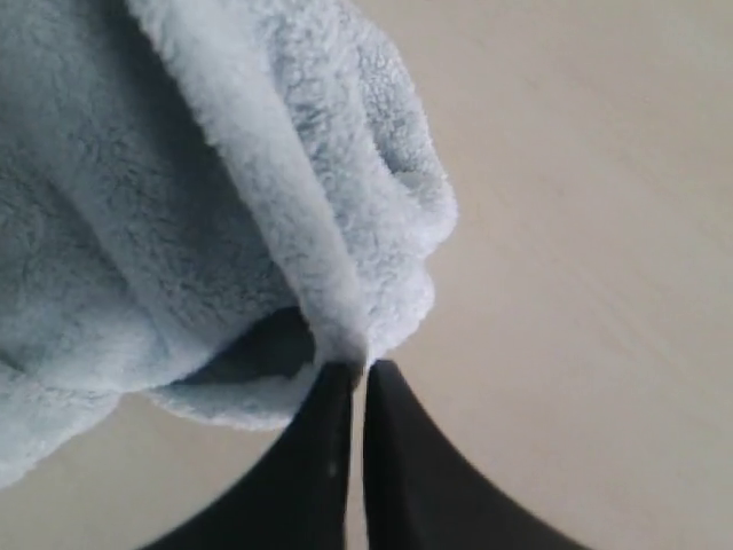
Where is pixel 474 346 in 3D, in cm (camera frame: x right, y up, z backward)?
(3.4, -2.9, -17.7)

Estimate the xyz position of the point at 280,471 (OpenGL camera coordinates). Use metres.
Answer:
(-0.011, -0.029, -0.075)

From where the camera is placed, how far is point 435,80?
20.7 centimetres

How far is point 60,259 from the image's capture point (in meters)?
0.129

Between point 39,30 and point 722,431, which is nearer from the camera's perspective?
point 39,30

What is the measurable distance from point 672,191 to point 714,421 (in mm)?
77

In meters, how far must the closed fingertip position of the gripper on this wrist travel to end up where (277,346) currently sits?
0.027

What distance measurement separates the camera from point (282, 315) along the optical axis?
0.133 meters

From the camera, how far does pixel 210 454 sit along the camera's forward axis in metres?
0.160

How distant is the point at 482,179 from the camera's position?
196 millimetres

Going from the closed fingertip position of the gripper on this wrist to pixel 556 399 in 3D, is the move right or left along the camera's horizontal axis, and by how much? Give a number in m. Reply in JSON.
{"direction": "right", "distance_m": 0.059}

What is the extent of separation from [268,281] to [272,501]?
69 millimetres

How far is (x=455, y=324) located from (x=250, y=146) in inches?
3.68

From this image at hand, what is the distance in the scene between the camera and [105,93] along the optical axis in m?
0.126

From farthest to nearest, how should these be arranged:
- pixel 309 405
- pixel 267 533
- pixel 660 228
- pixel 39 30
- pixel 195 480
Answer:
pixel 660 228 > pixel 195 480 > pixel 39 30 > pixel 309 405 > pixel 267 533

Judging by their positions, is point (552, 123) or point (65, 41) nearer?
point (65, 41)

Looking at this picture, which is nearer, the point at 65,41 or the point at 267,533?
the point at 267,533

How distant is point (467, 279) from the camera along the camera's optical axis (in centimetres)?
18.4

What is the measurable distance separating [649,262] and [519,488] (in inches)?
3.41

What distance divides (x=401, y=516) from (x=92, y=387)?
0.307 feet

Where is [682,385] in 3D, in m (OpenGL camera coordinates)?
(0.099, -0.042, -0.178)

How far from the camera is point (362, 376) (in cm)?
11.2

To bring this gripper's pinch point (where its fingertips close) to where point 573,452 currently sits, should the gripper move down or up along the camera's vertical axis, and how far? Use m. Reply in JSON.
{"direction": "down", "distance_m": 0.027}

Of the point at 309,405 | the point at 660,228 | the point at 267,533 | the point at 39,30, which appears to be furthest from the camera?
the point at 660,228

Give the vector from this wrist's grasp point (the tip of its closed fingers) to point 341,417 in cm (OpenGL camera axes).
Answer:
(-0.3, 0.5, 2.8)

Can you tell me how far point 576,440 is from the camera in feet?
0.558

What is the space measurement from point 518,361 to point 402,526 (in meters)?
0.122
